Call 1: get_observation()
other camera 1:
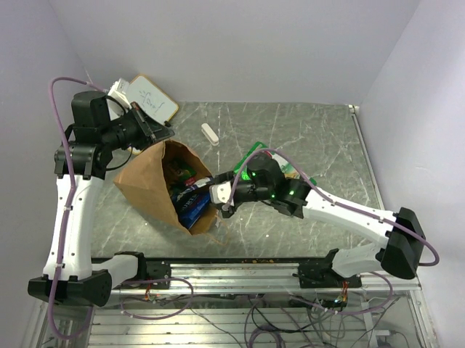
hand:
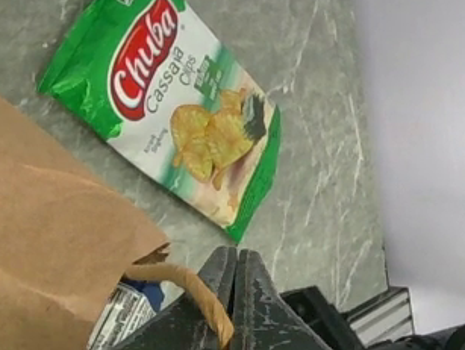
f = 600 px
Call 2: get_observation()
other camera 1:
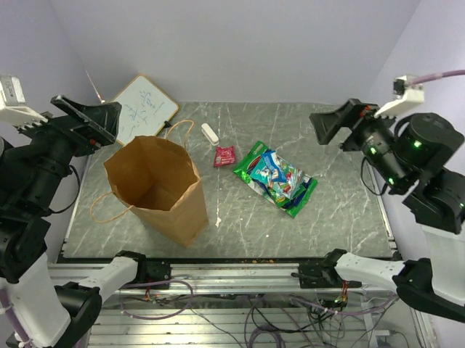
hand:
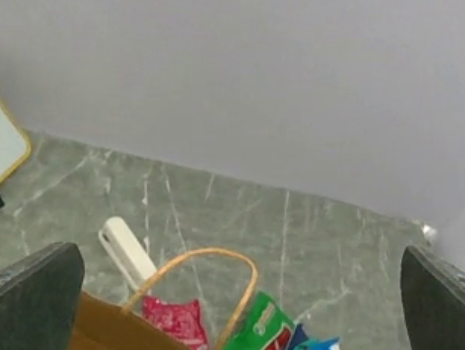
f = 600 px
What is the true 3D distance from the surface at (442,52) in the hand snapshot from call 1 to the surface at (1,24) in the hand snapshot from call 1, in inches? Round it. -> 25 inches or so.
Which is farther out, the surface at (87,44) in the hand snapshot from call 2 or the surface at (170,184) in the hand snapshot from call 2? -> The surface at (170,184) in the hand snapshot from call 2 lies farther out.
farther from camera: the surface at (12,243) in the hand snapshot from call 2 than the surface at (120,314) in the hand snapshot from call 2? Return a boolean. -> True
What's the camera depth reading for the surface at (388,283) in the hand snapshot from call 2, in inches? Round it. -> Close to 41 inches.
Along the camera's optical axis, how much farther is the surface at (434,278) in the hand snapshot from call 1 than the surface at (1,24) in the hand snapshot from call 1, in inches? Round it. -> I'd say 17 inches.
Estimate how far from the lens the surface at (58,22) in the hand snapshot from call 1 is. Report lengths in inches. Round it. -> 21 inches or so.
